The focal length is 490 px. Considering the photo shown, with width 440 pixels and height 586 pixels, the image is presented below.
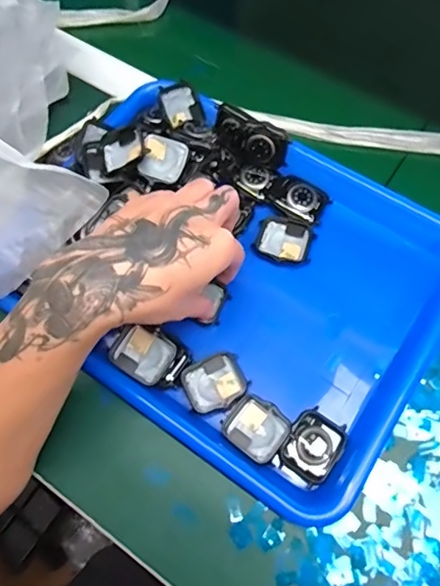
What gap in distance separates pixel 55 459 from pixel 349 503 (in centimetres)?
20.9

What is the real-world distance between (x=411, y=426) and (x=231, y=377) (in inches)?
5.31

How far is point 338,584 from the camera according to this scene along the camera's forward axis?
0.32 metres

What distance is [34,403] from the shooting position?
0.29 m

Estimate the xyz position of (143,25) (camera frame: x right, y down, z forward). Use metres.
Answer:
(-0.082, -0.287, 0.520)

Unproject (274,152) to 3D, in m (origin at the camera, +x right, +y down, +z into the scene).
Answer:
(0.046, -0.118, 0.406)

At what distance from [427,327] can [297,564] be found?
0.608ft

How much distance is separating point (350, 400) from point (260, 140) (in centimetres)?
21.7

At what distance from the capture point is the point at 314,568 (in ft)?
1.06

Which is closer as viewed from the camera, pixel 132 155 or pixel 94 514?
pixel 94 514

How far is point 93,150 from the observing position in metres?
0.41

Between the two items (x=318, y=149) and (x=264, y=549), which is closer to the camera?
(x=264, y=549)

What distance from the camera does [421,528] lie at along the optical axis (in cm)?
32.6

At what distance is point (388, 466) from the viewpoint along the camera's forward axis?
1.125 feet

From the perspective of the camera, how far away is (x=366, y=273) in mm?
386

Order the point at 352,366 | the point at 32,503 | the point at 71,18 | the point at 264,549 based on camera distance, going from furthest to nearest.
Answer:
the point at 32,503
the point at 71,18
the point at 352,366
the point at 264,549

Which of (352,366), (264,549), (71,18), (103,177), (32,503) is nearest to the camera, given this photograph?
(264,549)

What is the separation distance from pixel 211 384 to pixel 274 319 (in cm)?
7.1

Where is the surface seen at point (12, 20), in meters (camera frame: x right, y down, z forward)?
(-0.152, -0.200, 0.359)

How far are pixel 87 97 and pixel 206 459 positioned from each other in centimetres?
36.3

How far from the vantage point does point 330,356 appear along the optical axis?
1.212 ft

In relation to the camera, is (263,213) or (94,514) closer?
(94,514)

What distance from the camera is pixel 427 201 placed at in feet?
2.24
